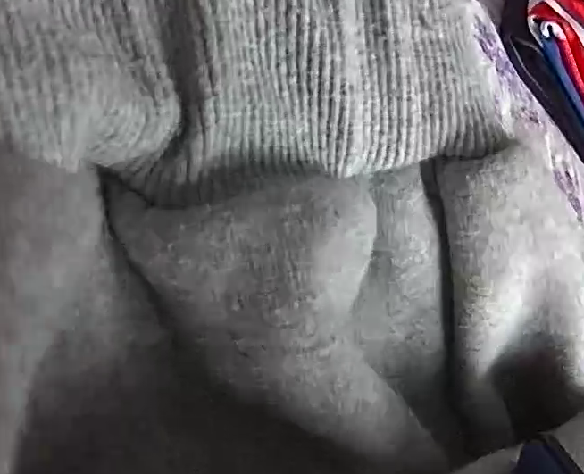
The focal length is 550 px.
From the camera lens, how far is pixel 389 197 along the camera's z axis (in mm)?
99

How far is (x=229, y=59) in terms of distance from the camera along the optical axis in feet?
0.26

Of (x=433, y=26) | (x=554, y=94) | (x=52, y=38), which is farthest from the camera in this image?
(x=554, y=94)

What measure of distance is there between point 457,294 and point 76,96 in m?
0.08

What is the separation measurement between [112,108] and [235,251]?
0.03 metres

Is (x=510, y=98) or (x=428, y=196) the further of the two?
(x=510, y=98)

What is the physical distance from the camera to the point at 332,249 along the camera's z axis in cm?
8.7

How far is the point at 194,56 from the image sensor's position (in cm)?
7.9

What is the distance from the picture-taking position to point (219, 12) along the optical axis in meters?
0.08

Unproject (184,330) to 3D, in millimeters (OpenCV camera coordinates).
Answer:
(-17, 15, 87)

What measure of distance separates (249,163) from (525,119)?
341 mm

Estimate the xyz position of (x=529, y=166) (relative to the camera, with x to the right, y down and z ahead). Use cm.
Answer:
(4.8, -1.5, 10.4)

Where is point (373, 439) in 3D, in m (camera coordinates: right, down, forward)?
(0.015, 0.037, 0.096)

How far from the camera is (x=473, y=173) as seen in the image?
9.9 cm

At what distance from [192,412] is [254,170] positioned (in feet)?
0.14

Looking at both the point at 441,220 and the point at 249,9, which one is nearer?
the point at 249,9

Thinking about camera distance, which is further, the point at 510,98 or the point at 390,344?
the point at 510,98

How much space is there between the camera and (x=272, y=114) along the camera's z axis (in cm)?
8.4

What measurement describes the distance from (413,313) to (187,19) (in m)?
0.07

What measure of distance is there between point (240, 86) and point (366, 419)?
6.2cm

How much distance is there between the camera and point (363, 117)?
0.09 meters

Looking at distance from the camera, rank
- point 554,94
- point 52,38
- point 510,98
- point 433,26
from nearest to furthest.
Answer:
point 52,38 < point 433,26 < point 510,98 < point 554,94

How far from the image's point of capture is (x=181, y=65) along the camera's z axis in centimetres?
8.0
